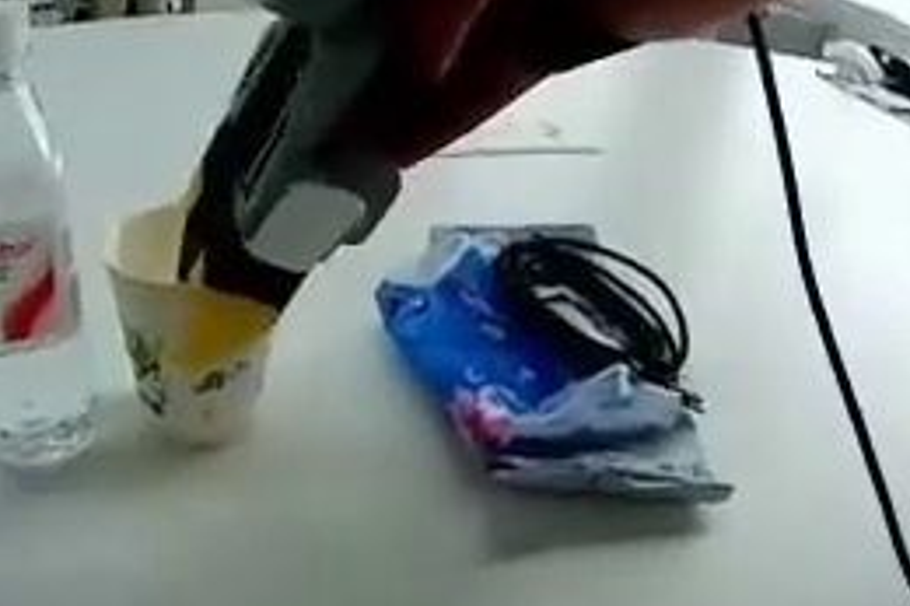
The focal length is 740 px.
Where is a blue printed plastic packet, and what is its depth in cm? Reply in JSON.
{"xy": [547, 429], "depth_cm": 28.9}
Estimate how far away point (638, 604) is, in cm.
25.7
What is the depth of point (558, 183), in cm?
57.4
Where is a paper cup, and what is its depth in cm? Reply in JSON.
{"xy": [197, 341], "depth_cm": 21.1}
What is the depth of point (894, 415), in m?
0.378
